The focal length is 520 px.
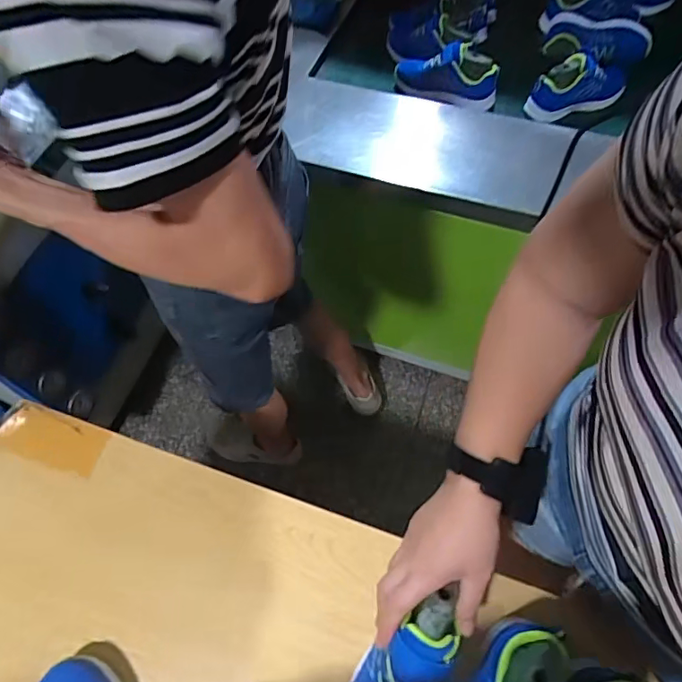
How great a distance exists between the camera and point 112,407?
48.68 inches

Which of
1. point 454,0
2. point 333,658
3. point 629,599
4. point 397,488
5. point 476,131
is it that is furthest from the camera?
point 397,488

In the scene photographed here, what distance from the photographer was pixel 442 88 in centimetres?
102.7

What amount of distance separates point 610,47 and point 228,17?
1027 mm

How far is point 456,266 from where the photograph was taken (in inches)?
44.80

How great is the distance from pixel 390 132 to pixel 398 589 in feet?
2.81

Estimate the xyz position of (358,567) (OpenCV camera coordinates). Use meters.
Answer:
(0.018, 0.245, 0.554)

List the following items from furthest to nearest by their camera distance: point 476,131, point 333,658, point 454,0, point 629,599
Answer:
point 454,0 > point 476,131 > point 333,658 > point 629,599

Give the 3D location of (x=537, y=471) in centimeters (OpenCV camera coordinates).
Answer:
(18.9, 12.6, 49.6)

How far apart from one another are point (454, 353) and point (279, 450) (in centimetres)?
53.6

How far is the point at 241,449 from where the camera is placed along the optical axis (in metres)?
1.35

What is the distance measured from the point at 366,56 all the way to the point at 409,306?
0.62 meters

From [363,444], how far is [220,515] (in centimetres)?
84.1

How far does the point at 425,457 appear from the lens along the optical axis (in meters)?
1.39

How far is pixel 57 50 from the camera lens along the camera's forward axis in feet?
0.95

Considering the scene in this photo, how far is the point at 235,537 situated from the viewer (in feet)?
1.89

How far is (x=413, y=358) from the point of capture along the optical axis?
58.99 inches

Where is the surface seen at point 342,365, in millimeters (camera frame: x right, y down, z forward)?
(5, 63, 1328)

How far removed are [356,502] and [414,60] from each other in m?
1.01

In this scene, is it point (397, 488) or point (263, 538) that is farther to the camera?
point (397, 488)

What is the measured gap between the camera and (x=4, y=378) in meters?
0.99

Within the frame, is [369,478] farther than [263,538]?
Yes
